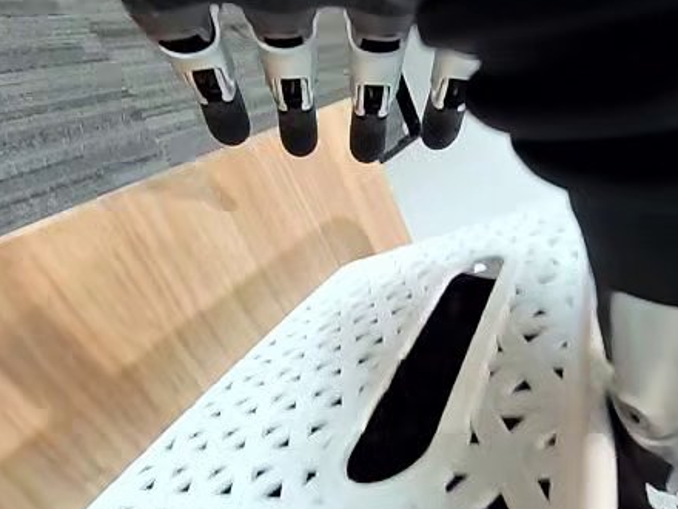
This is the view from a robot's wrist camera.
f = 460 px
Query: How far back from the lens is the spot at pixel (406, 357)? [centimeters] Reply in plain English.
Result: The camera is separated from the spot at pixel (406, 357) by 13.9 centimeters.
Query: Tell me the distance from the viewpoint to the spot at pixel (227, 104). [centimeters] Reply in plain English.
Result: Seen from the camera, the spot at pixel (227, 104) lies at a depth of 15.2 centimeters.
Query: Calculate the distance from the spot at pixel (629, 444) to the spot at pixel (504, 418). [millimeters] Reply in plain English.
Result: The direct distance between the spot at pixel (629, 444) and the spot at pixel (504, 418) works out to 24 millimeters.
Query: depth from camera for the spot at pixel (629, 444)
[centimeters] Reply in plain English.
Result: Measured from the camera, the spot at pixel (629, 444) is 9.2 centimeters away.
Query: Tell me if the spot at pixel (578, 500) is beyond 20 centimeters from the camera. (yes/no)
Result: no
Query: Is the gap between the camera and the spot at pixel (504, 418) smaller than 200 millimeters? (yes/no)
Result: yes
